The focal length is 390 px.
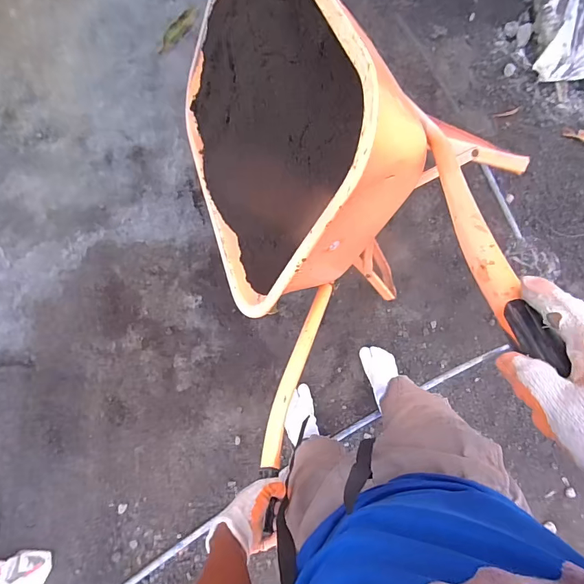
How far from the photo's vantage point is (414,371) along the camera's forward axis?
4.136ft

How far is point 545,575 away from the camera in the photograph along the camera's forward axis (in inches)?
8.47

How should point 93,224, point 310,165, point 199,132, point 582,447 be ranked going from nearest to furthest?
point 582,447
point 310,165
point 199,132
point 93,224

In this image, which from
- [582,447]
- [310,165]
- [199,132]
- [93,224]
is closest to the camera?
[582,447]

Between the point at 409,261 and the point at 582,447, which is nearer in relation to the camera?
the point at 582,447

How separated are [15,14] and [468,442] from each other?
6.539ft

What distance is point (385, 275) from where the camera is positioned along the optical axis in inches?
43.95

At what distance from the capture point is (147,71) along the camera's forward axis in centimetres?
149.3

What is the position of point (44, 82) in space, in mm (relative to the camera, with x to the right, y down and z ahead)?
(-860, -734, 1528)

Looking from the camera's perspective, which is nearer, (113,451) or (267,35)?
(267,35)

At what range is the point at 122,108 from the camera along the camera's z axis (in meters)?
1.49

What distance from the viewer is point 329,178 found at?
0.72 meters

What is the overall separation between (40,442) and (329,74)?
135.7cm

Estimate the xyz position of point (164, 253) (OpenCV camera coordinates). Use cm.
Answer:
(-42.1, -12.5, 138.9)

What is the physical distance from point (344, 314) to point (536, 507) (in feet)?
3.03

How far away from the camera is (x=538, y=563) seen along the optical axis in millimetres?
225

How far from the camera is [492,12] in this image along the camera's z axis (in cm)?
143.1

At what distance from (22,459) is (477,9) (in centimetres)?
222.5

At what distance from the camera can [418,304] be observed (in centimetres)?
130.9

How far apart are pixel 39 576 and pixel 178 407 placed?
652mm

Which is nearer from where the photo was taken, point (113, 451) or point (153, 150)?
point (113, 451)

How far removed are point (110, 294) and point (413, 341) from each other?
1.02 metres

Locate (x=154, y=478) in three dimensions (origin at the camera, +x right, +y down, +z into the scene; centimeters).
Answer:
(-43.1, 60.3, 127.4)
